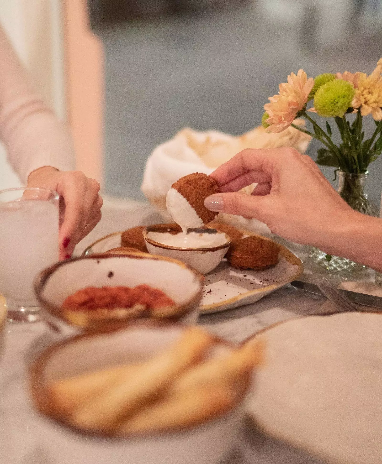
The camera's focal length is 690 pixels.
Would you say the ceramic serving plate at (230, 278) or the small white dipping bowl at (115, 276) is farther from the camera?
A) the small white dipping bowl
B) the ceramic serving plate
B
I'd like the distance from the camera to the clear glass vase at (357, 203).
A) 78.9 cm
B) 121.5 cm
A
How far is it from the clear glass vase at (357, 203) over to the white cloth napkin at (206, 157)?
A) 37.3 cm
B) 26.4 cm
B
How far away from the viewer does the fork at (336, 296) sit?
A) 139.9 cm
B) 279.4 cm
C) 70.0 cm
C
